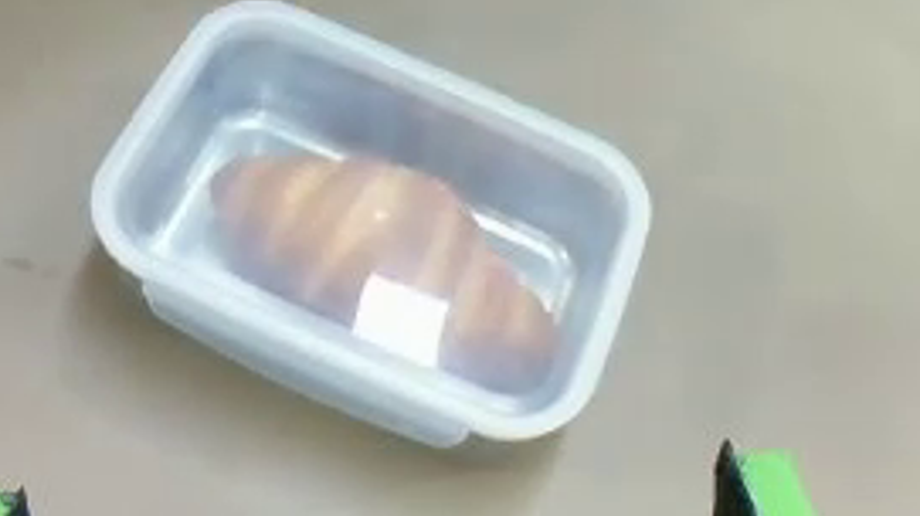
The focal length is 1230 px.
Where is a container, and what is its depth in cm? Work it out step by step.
Pixel: (269, 89)
Edges: (126, 125), (612, 336)
Apparent size = √((612 - 126)² + (336 - 125)²) = 530 px
Physical size ≈ 20.0 cm
Distance from the camera = focal length · physical size / apparent size = 1230 · 20.0 / 530 = 46.4 cm
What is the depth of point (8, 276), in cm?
47.1
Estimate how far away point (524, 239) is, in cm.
51.4
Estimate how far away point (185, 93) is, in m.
0.478
